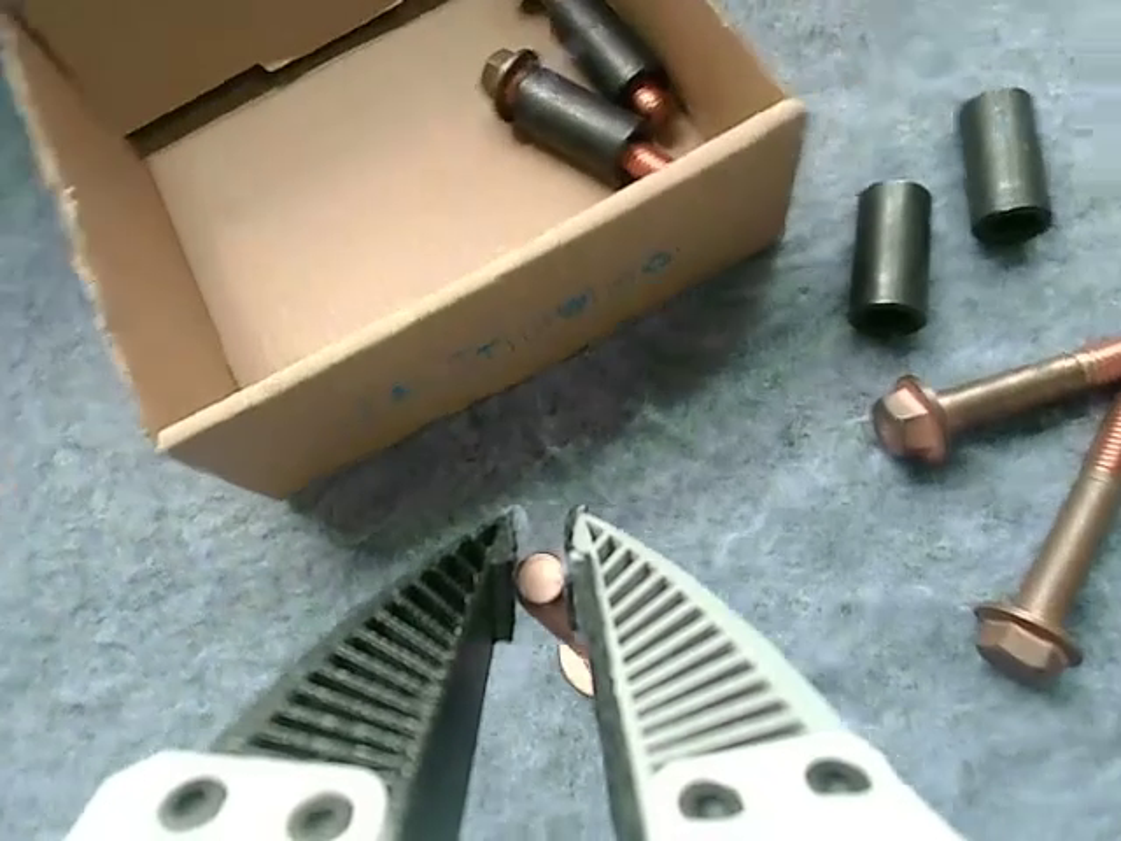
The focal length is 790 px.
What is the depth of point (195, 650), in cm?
19.9
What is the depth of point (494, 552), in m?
0.118
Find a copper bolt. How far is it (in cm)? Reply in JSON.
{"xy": [543, 586], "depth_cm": 12.1}
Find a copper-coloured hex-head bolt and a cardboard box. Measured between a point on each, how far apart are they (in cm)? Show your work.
Copper-coloured hex-head bolt: at (916, 421), depth ≈ 17.4 cm
Cardboard box: at (344, 258), depth ≈ 22.2 cm
Difference across the image ≈ 14.6 cm
Depth difference = 22.2 − 17.4 = 4.8 cm
Distance = √(difference across the image² + depth difference²) = √(14.6² + 4.8²) = 15.4 cm
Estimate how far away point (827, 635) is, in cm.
17.9
